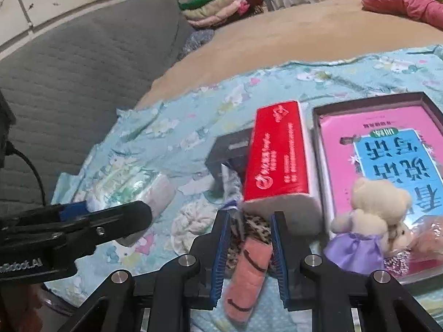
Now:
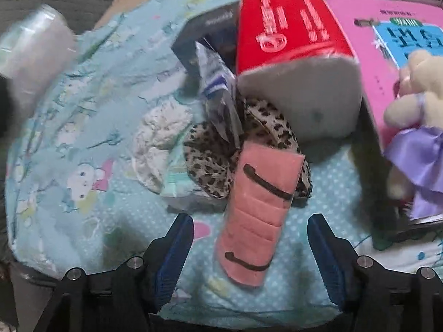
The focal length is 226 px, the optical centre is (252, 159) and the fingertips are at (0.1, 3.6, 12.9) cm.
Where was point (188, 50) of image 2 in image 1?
[216, 167]
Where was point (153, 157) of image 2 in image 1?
[188, 239]
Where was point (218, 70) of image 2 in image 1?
[233, 194]
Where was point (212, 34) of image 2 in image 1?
[233, 159]
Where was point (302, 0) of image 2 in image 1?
[288, 145]
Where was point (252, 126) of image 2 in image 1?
[250, 229]
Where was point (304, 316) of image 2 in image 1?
out of view
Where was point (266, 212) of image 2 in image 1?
[252, 278]
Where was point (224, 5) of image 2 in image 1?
[243, 129]
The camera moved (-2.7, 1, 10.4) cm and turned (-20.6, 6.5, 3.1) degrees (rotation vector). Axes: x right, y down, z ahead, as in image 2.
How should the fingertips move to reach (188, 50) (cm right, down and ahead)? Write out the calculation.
Same point in image 1: (216, 167)
Lens distortion: too large to triangulate
Depth ≈ 20.6 cm
Right of the camera ≈ -6.6 cm
Down from the camera ≈ -11.1 cm
From the fingertips = (right, down, depth) - fingertips = (-6.6, -11.1, 20.6) - (0.1, 3.6, 12.9) = (-6.7, -14.7, 7.7) cm
Between the fingers? no
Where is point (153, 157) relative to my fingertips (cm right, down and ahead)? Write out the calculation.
Same point in image 1: (188, 239)
Lens distortion: too large to triangulate
Depth ≈ 19.1 cm
Right of the camera ≈ -9.0 cm
Down from the camera ≈ -0.1 cm
From the fingertips = (right, down, depth) - fingertips = (-9.0, -0.1, 19.1) - (0.1, 3.6, 12.9) = (-9.1, -3.7, 6.2) cm
Between the fingers? no
